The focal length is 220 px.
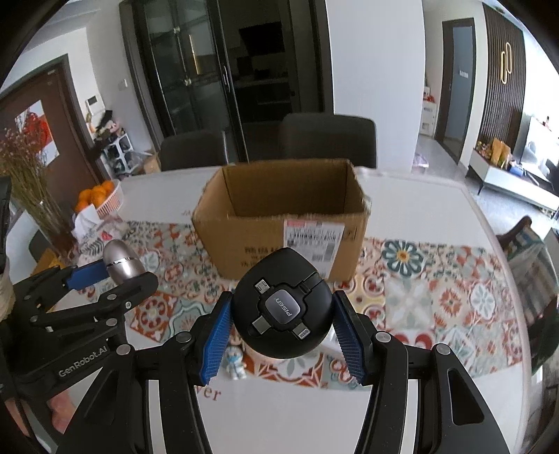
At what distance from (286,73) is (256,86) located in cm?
50.4

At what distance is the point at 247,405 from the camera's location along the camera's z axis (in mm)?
235

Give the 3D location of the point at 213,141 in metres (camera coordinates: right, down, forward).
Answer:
(-0.261, -0.374, 0.723)

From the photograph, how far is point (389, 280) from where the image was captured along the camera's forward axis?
346mm

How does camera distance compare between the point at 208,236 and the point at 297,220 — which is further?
the point at 208,236

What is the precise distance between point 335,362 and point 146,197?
2.507ft

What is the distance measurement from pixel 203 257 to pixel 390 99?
138.8cm

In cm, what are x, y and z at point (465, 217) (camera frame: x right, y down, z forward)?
(49.7, -6.4, 42.4)

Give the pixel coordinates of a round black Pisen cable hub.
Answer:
(282, 313)

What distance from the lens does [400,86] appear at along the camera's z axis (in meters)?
0.932

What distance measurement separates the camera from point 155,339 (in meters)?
0.312

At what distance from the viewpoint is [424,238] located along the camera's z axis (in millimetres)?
398

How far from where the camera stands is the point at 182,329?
324 mm

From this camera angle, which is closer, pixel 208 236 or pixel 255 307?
pixel 255 307

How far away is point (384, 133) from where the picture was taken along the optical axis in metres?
1.208

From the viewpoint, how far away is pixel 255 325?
9.9 cm

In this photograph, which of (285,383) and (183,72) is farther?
(183,72)

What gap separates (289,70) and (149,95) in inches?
47.86

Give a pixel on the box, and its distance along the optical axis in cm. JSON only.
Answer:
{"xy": [280, 224], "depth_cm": 25.4}
